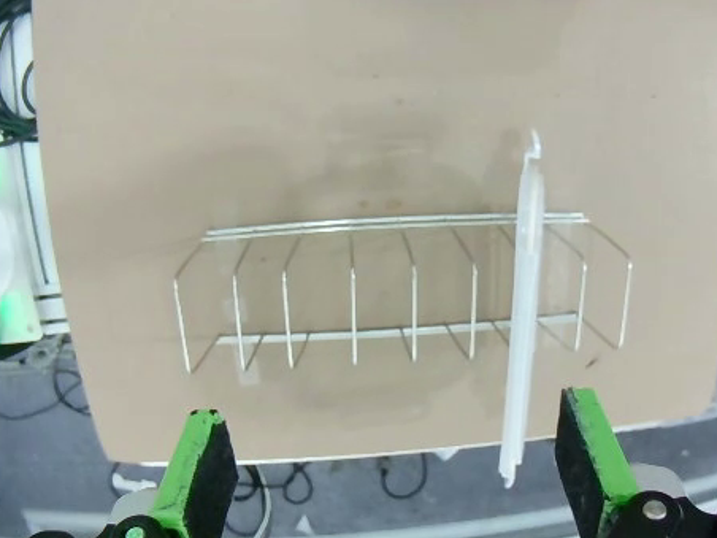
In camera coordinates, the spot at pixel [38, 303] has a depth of 61.1 cm.
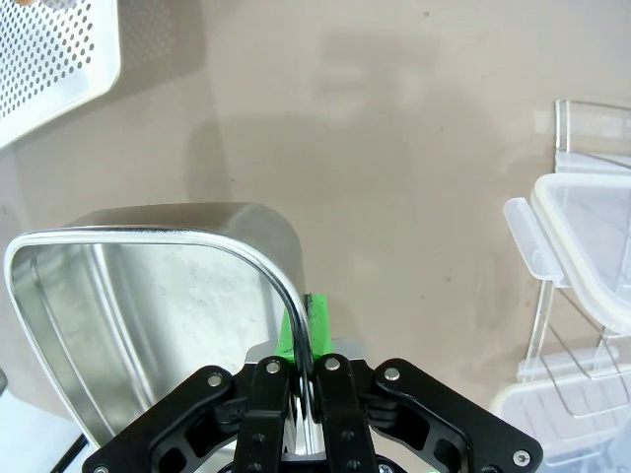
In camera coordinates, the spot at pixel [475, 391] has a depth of 30.3 cm.
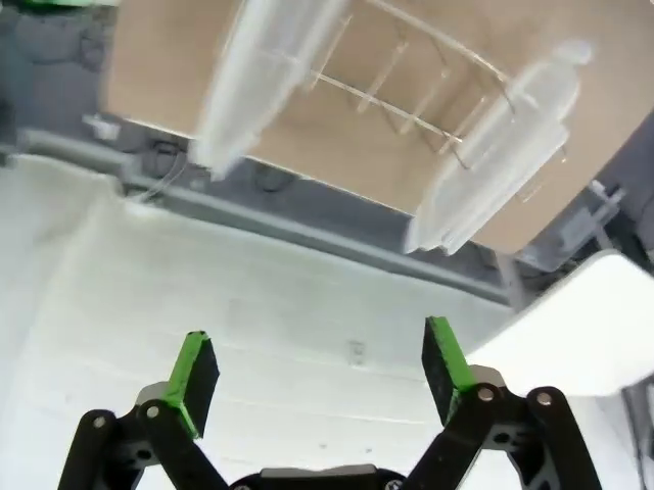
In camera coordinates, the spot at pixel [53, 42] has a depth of 107.1 cm.
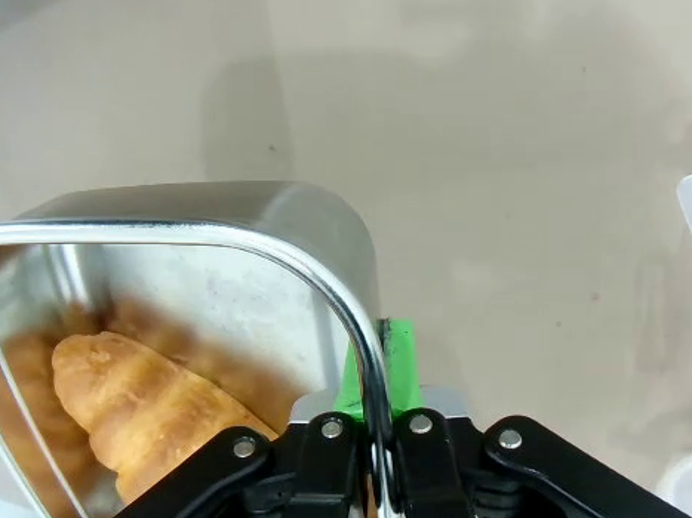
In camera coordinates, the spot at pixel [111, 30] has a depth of 28.0 cm.
